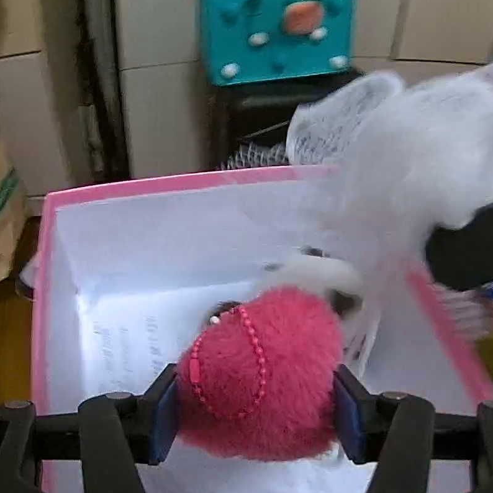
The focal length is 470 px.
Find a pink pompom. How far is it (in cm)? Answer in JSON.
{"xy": [255, 380], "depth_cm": 13.2}
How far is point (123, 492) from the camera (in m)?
0.065
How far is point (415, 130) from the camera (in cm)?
8.9
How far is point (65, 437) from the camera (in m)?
0.093
